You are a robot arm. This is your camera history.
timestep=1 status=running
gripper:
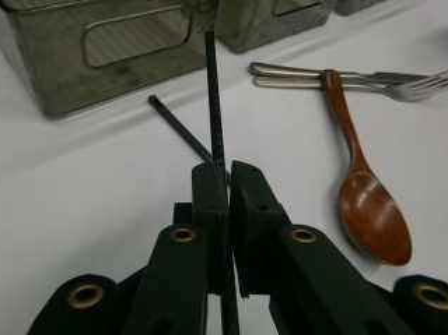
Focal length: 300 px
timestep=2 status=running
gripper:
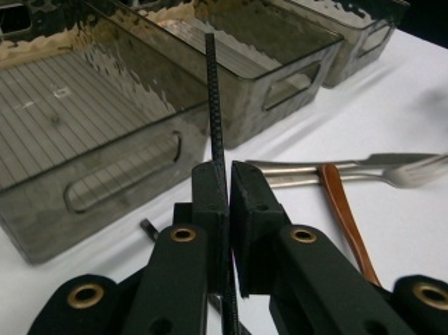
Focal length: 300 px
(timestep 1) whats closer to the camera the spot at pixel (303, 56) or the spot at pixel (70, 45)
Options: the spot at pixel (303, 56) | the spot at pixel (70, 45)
the spot at pixel (70, 45)
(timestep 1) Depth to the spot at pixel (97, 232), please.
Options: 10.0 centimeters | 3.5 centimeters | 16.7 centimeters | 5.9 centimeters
16.7 centimeters
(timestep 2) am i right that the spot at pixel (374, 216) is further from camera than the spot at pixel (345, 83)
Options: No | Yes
No
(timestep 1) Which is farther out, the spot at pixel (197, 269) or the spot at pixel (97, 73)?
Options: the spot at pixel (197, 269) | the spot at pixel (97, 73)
the spot at pixel (97, 73)
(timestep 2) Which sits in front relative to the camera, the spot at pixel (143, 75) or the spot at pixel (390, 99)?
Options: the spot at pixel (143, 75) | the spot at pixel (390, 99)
the spot at pixel (143, 75)
